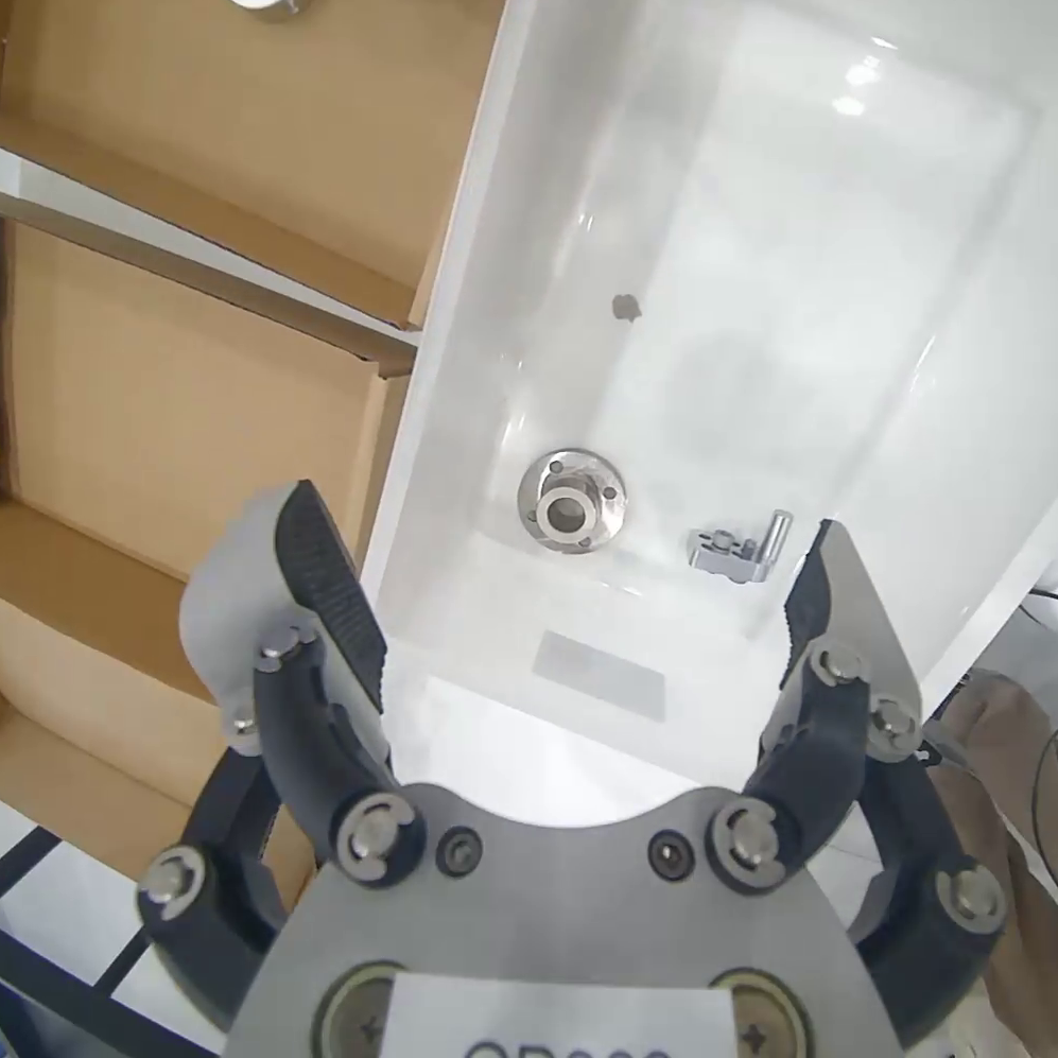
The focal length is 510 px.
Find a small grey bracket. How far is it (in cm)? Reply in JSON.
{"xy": [740, 551], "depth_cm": 26.2}
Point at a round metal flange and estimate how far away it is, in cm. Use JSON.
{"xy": [573, 501], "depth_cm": 26.2}
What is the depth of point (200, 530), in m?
0.321
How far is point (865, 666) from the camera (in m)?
0.083
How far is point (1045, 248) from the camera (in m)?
0.193
